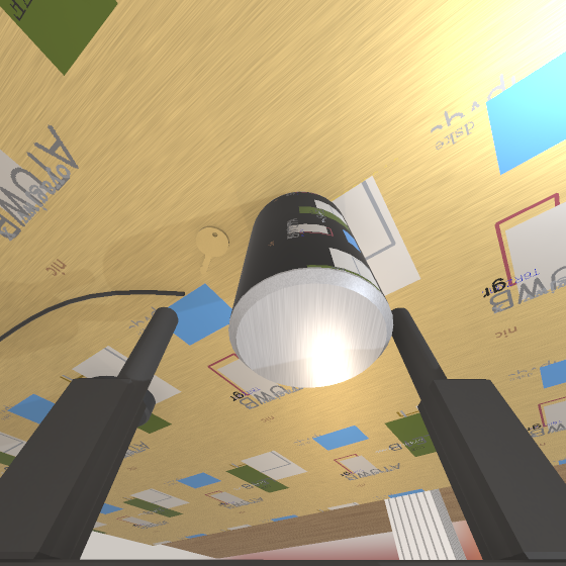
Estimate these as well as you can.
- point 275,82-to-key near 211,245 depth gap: 5.7cm
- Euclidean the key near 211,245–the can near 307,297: 13.0cm
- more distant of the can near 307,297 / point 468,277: Point 468,277
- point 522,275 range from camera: 22.5cm
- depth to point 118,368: 30.1cm
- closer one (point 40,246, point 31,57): Point 31,57
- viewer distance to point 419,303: 24.3cm
